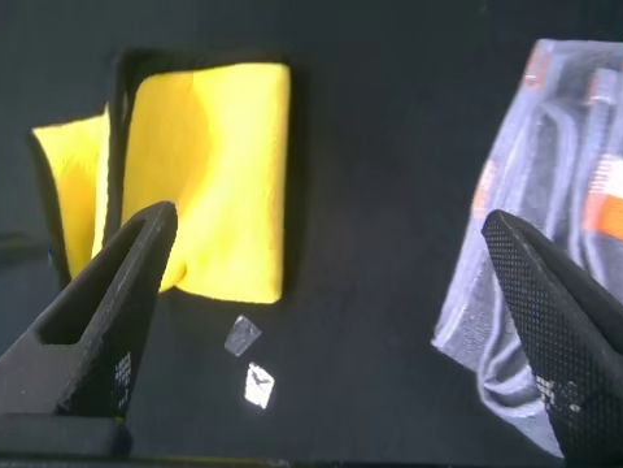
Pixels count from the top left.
### If I'm looking through this camera, how far away is point x=444, y=319, in cm? A rough figure will do.
25cm

### what depth is point x=386, y=89 at
(Unit: cm) A rough figure will do.
26cm

### Tell me the distance from the viewpoint to point x=35, y=407. (Unit: cm) A rough figure will do.
6cm

### Along the viewing direction, how far away is point x=177, y=44, in cm? A rough figure will do.
31cm

